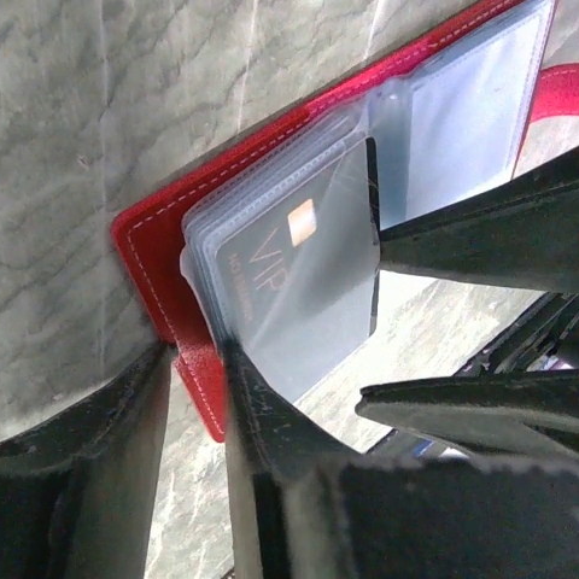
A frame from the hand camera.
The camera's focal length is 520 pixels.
Prompt: How far left/right must the TCP travel to sit in line with the red cover at (146, 226)?
Response: 0.01 m to the left, roughly.

